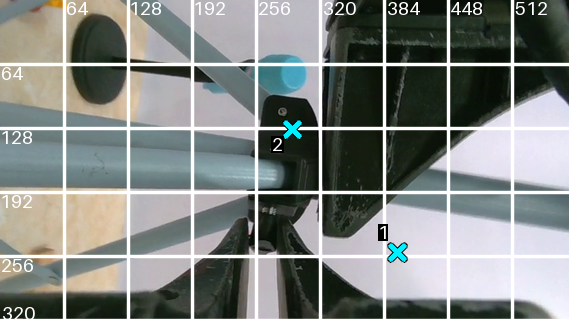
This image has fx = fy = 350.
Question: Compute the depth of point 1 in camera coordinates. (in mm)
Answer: Its depth is about 618 mm.

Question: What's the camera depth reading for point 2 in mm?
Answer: Depth: 145 mm.

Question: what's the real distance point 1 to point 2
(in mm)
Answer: Roughly 540 mm.

